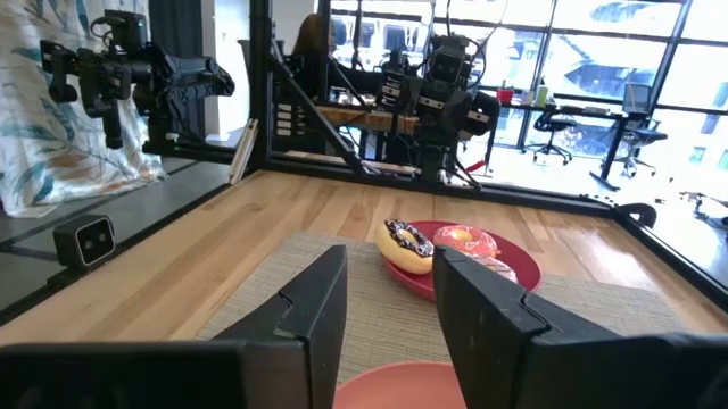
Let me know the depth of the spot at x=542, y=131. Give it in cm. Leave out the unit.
360.9

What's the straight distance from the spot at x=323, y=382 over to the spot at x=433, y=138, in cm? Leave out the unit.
68.4

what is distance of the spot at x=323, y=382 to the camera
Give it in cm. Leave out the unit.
7.2

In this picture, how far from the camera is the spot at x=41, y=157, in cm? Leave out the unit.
231.9

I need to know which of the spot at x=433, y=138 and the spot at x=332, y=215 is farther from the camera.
spot at x=433, y=138

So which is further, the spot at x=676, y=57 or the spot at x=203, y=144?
spot at x=676, y=57

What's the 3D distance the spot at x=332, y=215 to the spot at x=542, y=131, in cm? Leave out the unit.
358.5

